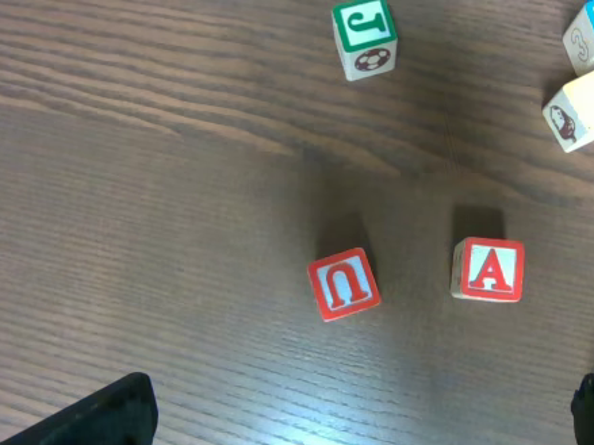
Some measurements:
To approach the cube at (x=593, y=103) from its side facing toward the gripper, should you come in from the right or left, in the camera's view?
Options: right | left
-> left
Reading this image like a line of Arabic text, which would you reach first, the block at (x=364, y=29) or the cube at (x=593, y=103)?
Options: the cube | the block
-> the cube
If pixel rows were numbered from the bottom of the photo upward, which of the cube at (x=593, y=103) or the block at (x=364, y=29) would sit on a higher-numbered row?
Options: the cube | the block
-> the block
